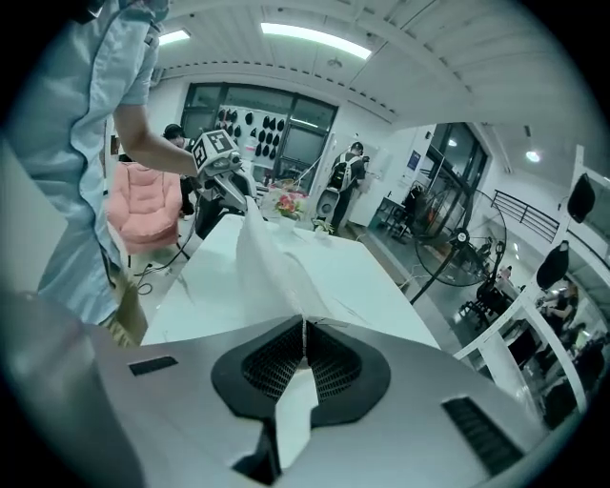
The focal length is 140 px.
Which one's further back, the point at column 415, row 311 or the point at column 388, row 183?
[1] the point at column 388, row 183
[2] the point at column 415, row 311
1
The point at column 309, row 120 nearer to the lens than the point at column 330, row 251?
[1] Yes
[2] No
2
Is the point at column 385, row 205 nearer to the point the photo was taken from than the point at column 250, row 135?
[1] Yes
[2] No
2
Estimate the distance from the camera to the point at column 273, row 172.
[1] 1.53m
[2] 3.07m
2
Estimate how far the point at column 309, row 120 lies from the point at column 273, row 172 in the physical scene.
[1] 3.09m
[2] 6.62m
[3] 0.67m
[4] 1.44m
4
